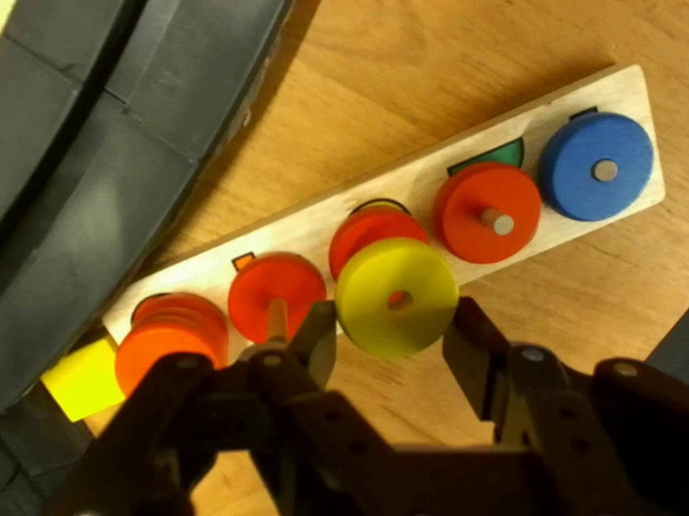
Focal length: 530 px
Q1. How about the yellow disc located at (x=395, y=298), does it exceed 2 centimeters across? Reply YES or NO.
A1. YES

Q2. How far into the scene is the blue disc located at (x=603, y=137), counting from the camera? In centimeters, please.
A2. 17.8 centimeters

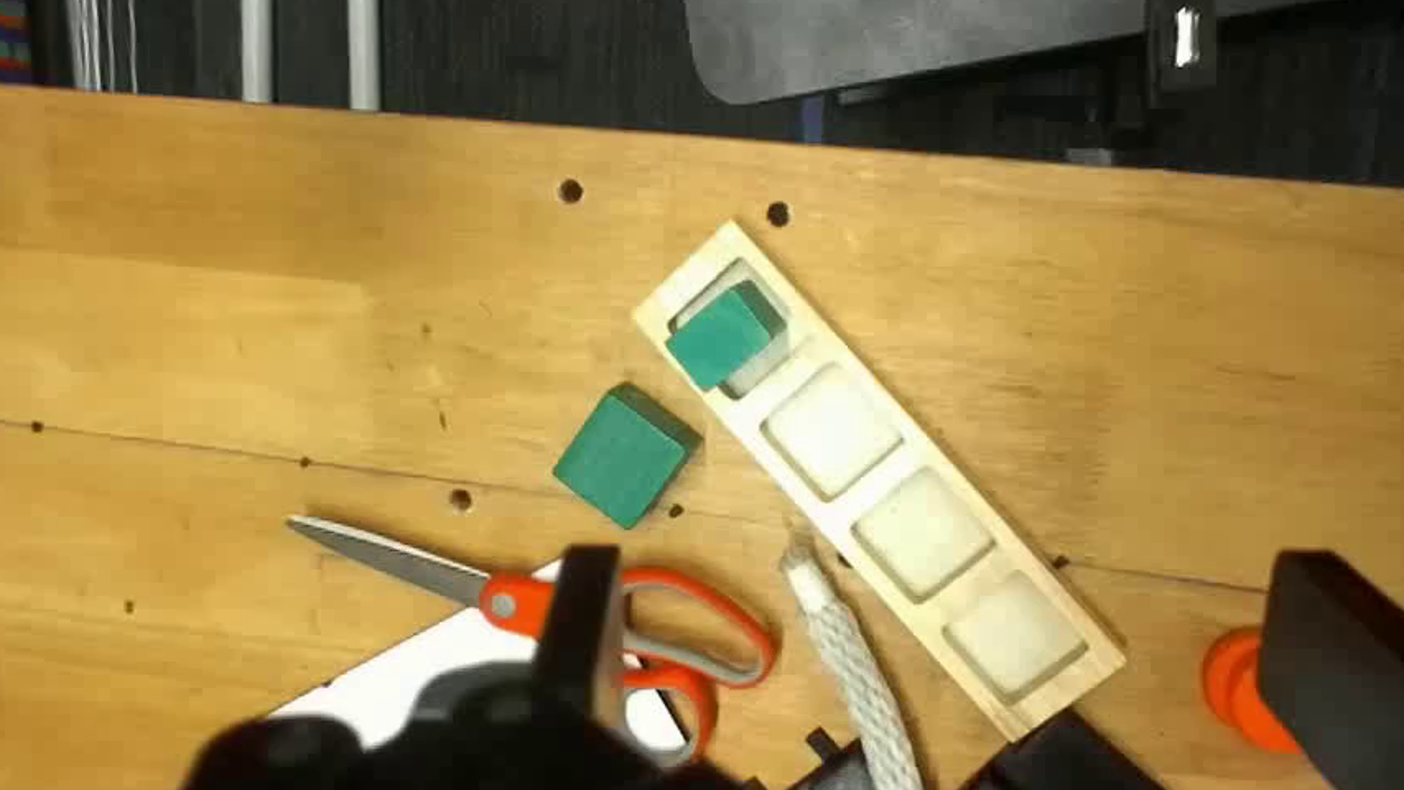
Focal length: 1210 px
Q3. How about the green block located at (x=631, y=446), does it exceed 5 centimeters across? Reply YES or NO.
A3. NO

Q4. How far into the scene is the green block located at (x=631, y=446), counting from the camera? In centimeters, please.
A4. 45.2 centimeters

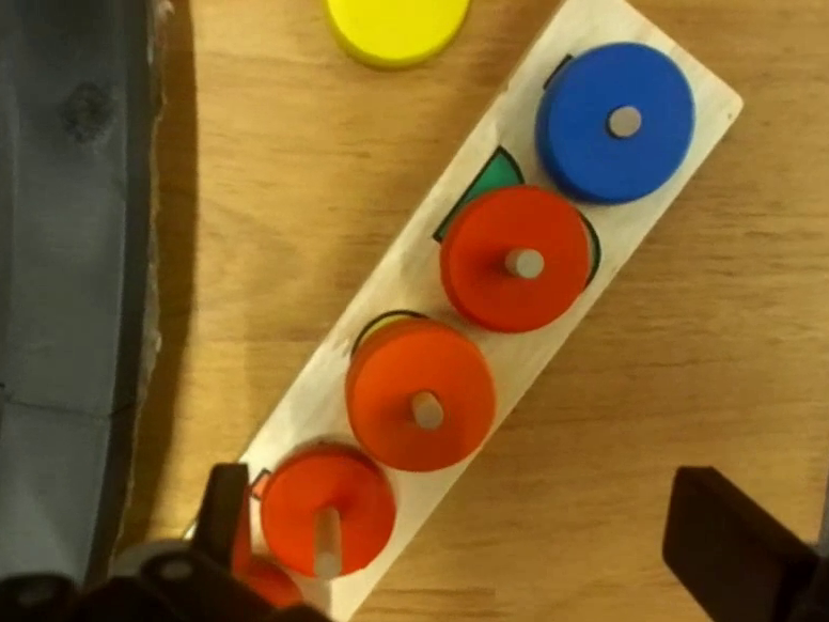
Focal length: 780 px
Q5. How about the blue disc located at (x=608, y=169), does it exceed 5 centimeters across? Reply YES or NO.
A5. NO

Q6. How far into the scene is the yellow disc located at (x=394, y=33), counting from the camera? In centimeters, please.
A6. 19.6 centimeters

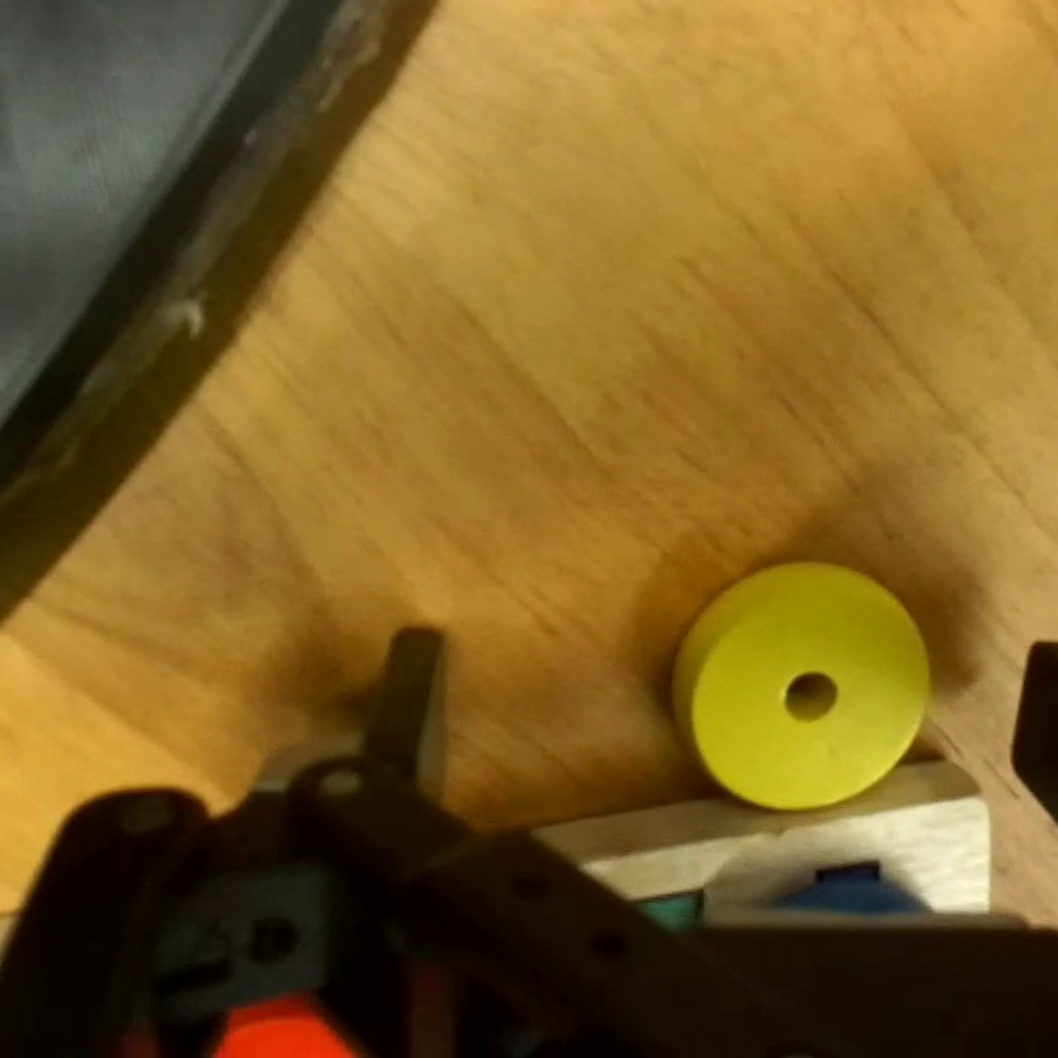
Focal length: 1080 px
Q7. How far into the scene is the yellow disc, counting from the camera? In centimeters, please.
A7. 15.5 centimeters

